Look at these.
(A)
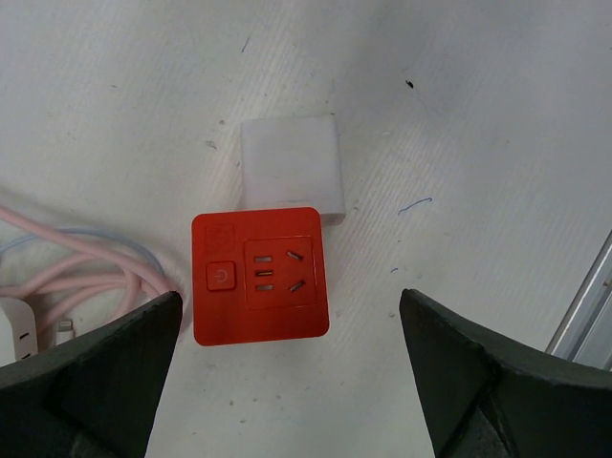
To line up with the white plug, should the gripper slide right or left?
Left
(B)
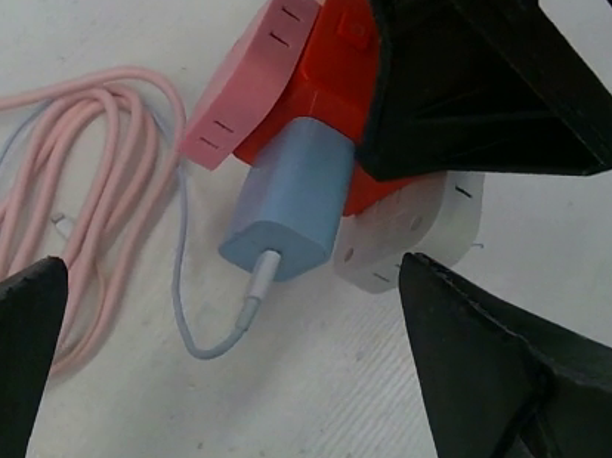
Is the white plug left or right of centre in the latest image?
Right
